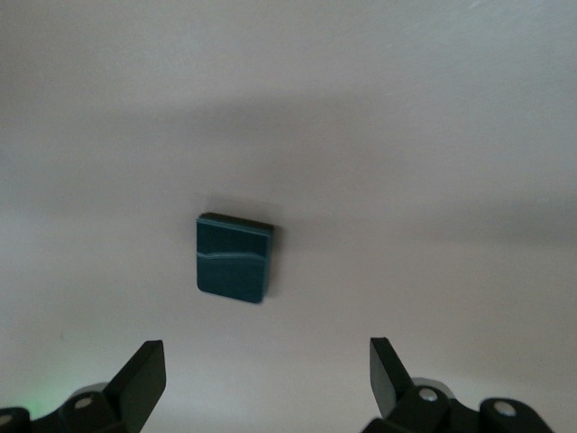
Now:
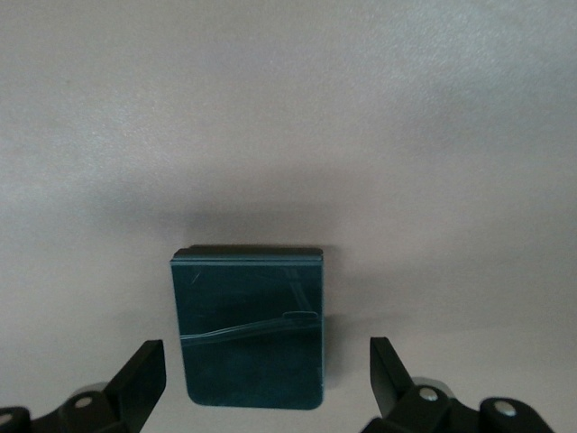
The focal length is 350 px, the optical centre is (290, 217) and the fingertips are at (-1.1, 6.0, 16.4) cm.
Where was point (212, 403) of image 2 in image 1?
[207, 291]
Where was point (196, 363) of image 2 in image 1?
[202, 271]
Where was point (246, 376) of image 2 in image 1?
[226, 281]
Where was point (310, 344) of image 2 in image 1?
[258, 271]
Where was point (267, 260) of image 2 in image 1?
[244, 229]
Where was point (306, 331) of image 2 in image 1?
[257, 265]
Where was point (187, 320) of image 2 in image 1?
[201, 248]
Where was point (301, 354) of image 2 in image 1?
[254, 275]
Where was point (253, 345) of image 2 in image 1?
[231, 267]
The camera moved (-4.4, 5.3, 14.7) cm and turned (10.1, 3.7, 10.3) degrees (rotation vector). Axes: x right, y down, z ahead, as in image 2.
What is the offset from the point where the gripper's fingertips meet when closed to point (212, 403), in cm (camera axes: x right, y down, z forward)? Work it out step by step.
In image 1: (207, 291)
Lens distortion: small, but the shift is too small to rely on once the turn is undone
Estimated depth ≈ 16.9 cm
Right of the camera = (x - centre x) · depth / focal length = (212 - 290) · 16.9 / 350 = -3.8 cm
Down from the camera = (y - centre y) · depth / focal length = (403 - 217) · 16.9 / 350 = 9.0 cm
From the fingertips = (right, down, depth) - fingertips = (-3.8, 9.0, 16.9) - (-1.1, 6.0, 16.4) = (-2.7, 3.0, 0.5) cm
Would the fingertips close on that exact spot? no
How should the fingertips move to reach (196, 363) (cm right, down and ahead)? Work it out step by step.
In image 1: (202, 271)
Lens distortion: small
With the camera's turn undone = (202, 271) rotated by (-10.1, -3.7, -10.3) degrees = (190, 356)
Disparity in y = 356 - 363 = -7 px, too small to triangulate
Estimated depth ≈ 16.3 cm
Right of the camera = (x - centre x) · depth / focal length = (196 - 290) · 16.3 / 350 = -4.4 cm
Down from the camera = (y - centre y) · depth / focal length = (363 - 217) · 16.3 / 350 = 6.8 cm
From the fingertips = (right, down, depth) - fingertips = (-4.4, 6.8, 16.3) - (-1.1, 6.0, 16.4) = (-3.3, 0.8, -0.1) cm
Would the fingertips close on that exact spot? maybe
